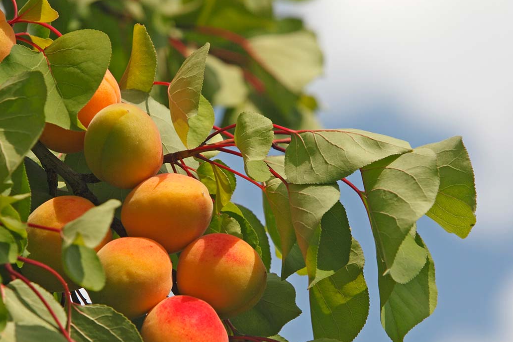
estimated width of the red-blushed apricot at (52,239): 4 cm
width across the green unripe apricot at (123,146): 4 cm
